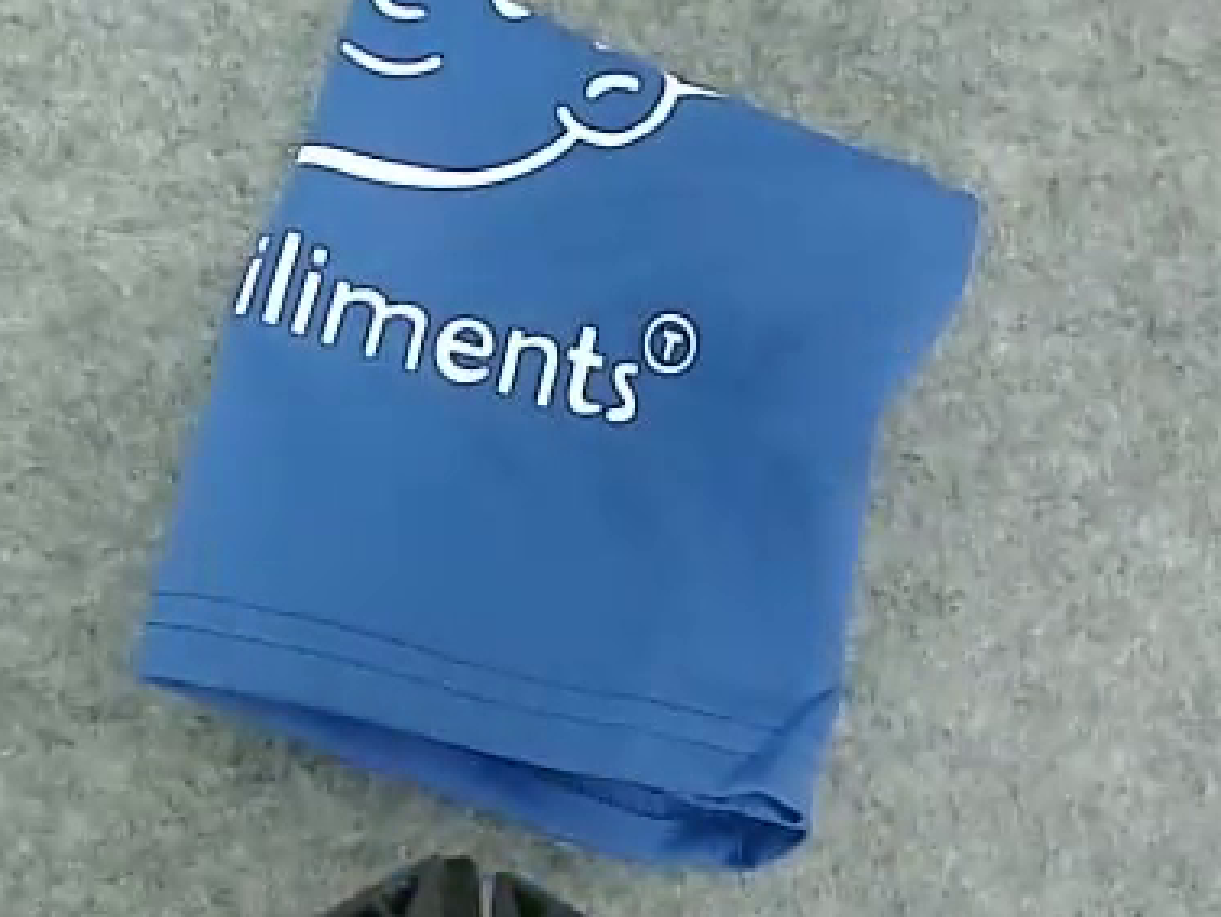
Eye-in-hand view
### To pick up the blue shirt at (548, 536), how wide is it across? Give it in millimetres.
Side to side, the width of the blue shirt at (548, 536) is about 132 millimetres.

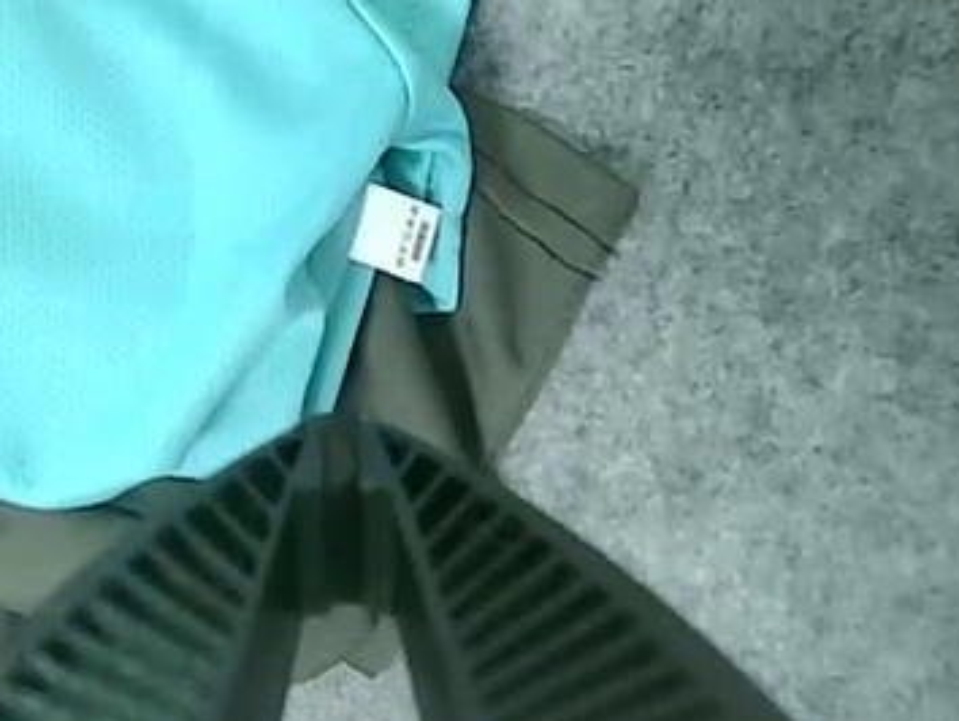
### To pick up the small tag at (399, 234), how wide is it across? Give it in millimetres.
Side to side, the width of the small tag at (399, 234) is about 13 millimetres.

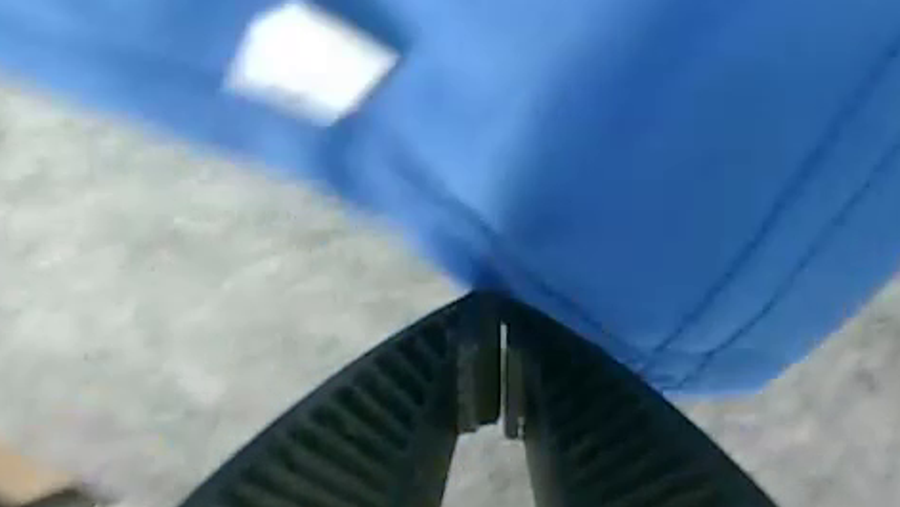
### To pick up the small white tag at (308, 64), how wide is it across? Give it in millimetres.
Side to side, the width of the small white tag at (308, 64) is about 17 millimetres.

